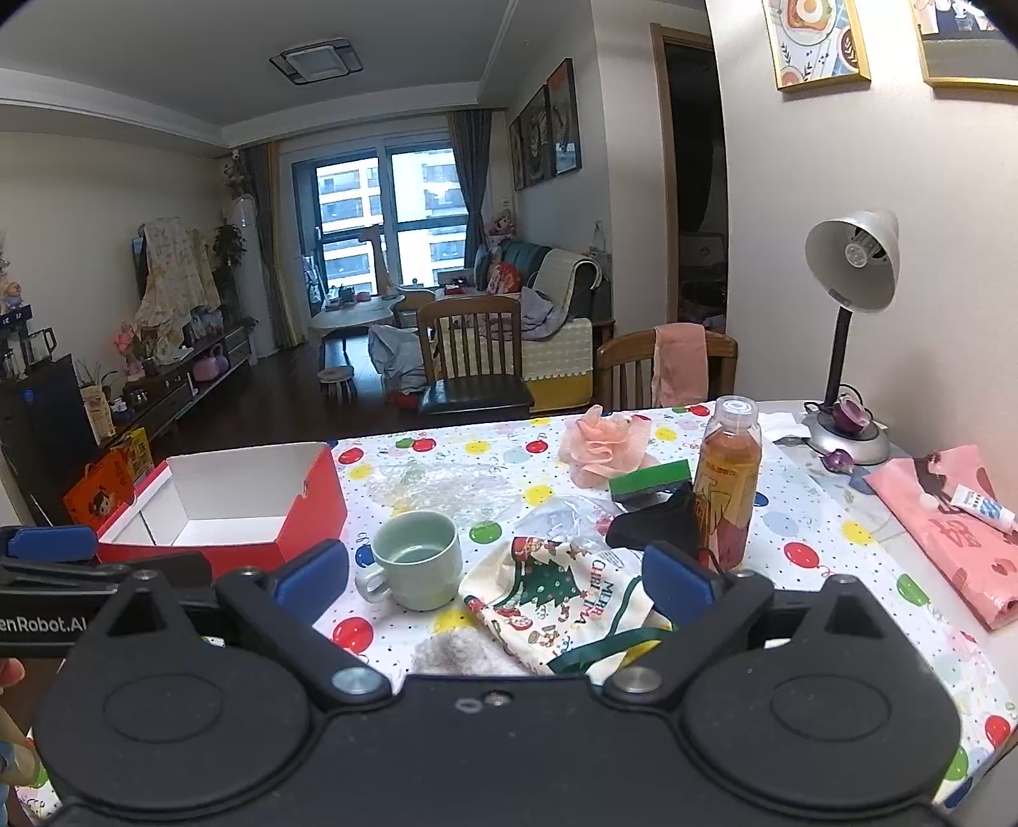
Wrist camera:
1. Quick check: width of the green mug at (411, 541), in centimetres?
8.9 centimetres
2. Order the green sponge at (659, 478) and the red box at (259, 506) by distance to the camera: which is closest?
The green sponge
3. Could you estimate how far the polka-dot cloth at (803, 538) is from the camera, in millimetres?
481 millimetres
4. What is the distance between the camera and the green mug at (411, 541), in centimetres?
49.2 centimetres
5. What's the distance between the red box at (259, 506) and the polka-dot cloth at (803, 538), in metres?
0.723 metres
